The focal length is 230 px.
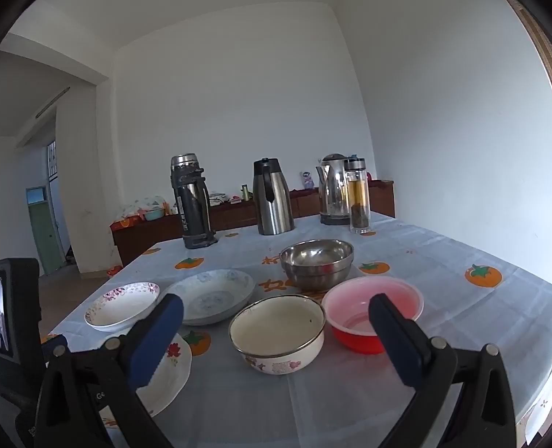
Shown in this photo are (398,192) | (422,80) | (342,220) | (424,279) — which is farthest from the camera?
(398,192)

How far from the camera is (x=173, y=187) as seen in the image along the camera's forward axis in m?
0.71

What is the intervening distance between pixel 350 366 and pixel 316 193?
93.77 inches

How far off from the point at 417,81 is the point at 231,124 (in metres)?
2.19

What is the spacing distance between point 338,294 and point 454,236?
1.93 metres

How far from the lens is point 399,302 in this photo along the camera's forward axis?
23.1 centimetres

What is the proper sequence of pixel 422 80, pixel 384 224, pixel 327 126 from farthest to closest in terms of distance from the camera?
pixel 327 126, pixel 422 80, pixel 384 224

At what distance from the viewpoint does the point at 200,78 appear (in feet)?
7.98

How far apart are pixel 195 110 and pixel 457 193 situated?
10.019 feet

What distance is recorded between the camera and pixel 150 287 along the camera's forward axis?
40.4 centimetres

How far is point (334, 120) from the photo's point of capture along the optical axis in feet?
8.67

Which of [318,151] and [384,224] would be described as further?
[318,151]

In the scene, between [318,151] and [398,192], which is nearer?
[398,192]

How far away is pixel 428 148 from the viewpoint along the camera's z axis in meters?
1.64

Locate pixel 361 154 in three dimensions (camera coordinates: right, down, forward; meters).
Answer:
(1.145, -0.939, 2.745)

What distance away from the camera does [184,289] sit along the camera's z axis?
0.39 metres

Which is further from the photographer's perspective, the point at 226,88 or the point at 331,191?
the point at 226,88

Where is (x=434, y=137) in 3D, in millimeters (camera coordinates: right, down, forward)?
(1408, -787, 1512)

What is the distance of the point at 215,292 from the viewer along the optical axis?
0.40m

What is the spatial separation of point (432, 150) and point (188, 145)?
2764 mm

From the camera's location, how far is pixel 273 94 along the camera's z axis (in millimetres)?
2543

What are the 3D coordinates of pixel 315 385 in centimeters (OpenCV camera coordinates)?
(3.9, 15.7, 17.5)

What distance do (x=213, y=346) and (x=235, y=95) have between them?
115.93 inches
